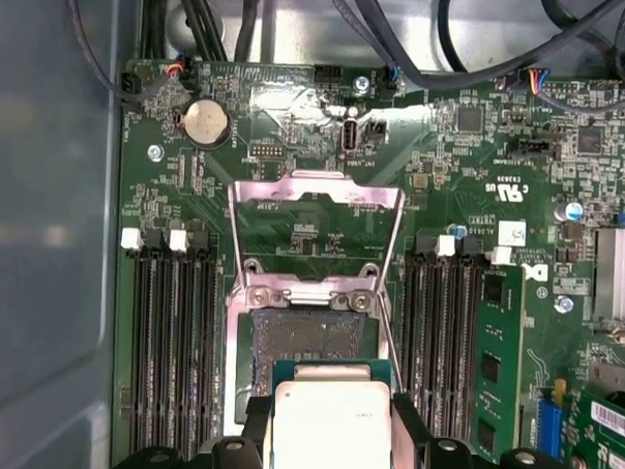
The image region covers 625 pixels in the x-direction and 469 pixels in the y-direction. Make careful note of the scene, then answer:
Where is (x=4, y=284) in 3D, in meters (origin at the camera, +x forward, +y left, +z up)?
(0.120, 0.092, -0.015)

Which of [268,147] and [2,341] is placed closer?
[2,341]

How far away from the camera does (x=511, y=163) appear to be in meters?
0.195

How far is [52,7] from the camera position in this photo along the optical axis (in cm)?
13.9

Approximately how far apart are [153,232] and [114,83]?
0.070m

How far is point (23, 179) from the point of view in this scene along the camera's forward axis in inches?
5.00

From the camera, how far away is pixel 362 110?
7.60 inches

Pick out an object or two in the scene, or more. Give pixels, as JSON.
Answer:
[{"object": "cpu cover", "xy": [321, 188]}]

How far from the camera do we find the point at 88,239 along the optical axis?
0.169 metres

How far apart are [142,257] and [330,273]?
8.5cm

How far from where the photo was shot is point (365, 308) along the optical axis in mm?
184

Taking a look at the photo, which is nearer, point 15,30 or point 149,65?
point 15,30

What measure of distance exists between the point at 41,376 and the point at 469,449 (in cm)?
14.0

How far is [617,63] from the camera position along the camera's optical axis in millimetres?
189

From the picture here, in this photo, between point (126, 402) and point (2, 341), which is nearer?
point (2, 341)

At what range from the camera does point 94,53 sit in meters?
0.168

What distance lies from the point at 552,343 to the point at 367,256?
0.320 feet

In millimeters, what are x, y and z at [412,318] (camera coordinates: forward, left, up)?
(189, -46, -39)
